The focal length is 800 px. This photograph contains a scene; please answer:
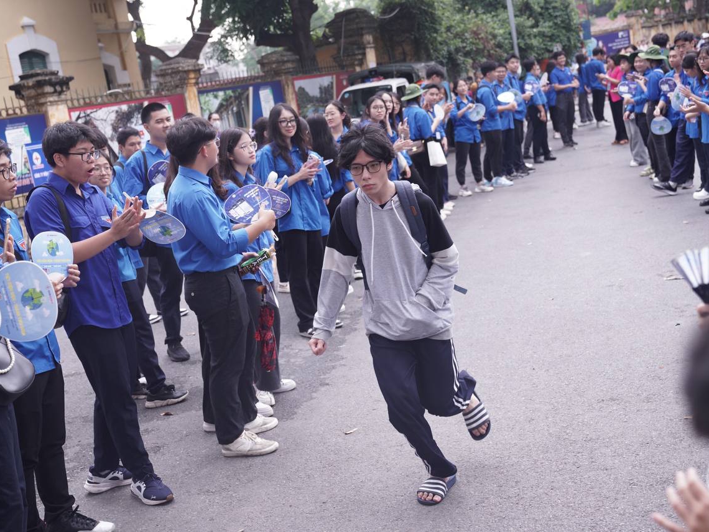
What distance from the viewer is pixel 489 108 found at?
13450 millimetres

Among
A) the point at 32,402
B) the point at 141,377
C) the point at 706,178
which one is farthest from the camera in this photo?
the point at 706,178

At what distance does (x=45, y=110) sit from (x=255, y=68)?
356 inches

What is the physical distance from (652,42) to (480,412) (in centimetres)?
1042

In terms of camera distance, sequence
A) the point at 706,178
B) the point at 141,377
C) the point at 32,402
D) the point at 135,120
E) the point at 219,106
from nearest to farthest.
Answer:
the point at 32,402
the point at 141,377
the point at 706,178
the point at 135,120
the point at 219,106

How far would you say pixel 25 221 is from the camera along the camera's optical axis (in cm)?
417

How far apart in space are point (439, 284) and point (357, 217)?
530 millimetres

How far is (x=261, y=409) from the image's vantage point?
17.9 feet

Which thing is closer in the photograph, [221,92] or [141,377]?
[141,377]

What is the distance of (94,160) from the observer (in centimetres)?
418

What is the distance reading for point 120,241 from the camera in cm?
467

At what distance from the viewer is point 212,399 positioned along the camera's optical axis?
471 centimetres

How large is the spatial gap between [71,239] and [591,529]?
2875 millimetres

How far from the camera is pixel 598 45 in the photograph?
21391 millimetres

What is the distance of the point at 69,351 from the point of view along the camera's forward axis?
7955 millimetres

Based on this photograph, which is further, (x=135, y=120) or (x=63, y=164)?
(x=135, y=120)

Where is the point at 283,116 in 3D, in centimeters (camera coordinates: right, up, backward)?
(-61, 129, -685)

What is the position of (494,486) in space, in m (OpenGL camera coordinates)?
(0.70, -1.10, -3.98)

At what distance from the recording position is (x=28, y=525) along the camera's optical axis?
3.81 m

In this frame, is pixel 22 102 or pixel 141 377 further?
pixel 22 102

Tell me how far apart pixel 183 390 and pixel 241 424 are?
151cm

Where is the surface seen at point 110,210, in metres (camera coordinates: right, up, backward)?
(-1.36, 0.31, -4.43)

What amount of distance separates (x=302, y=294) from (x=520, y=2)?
86.5ft
